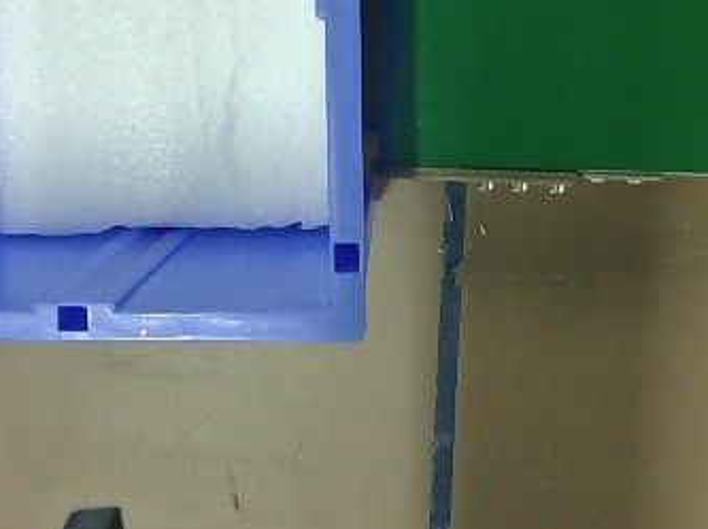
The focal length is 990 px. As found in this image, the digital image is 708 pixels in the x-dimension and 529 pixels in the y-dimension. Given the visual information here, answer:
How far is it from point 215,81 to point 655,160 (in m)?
0.19

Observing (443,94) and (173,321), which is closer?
(173,321)

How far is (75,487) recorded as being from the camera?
508 mm

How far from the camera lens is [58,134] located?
0.44m

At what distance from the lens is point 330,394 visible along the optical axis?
491 millimetres

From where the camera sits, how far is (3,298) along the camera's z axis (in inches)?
14.29

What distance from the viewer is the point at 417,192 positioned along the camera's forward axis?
46.6cm

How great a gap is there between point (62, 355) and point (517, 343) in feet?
0.73

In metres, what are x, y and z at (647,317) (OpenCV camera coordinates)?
(0.139, 0.025, 0.475)

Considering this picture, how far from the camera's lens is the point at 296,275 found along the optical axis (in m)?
0.38

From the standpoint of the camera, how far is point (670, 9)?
37.5 cm

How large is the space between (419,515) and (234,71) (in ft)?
0.78

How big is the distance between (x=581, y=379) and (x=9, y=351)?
281mm

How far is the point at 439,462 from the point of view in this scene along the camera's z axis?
19.52 inches

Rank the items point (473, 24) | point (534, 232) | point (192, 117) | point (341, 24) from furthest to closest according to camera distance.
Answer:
point (534, 232)
point (192, 117)
point (473, 24)
point (341, 24)

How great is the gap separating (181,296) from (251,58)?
0.12m

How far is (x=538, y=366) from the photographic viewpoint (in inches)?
19.00

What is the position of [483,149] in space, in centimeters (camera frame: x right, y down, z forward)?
(5.1, -4.5, 38.8)

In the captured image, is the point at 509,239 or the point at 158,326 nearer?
the point at 158,326

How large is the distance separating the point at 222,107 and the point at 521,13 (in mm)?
137

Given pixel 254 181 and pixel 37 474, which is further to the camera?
pixel 37 474

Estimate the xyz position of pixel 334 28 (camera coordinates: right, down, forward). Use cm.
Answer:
(-0.6, -7.7, 31.8)

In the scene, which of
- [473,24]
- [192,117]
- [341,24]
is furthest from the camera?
[192,117]
